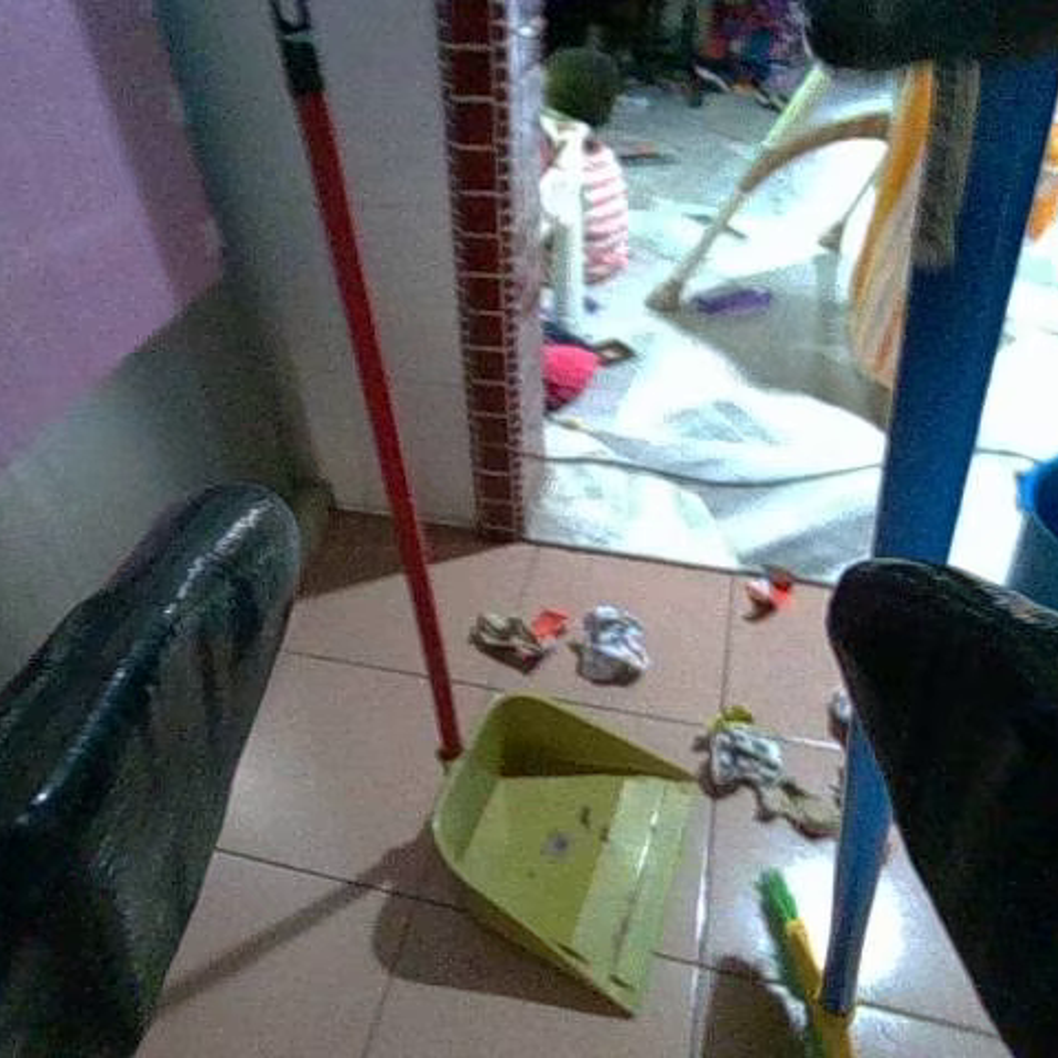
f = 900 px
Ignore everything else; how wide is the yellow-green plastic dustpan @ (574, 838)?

Best guess: 26.5 cm.

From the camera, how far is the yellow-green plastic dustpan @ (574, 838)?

The depth is 98.4 cm.

